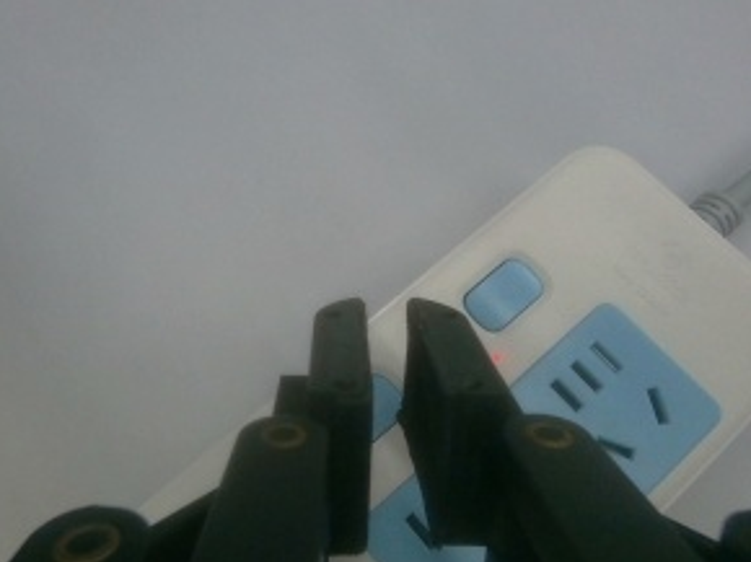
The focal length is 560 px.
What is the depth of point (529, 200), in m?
0.137
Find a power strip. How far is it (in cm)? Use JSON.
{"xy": [643, 335], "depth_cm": 12.5}
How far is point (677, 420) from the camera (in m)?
0.119
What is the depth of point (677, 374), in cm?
12.2
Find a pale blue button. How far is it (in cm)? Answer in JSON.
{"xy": [503, 293], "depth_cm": 12.8}
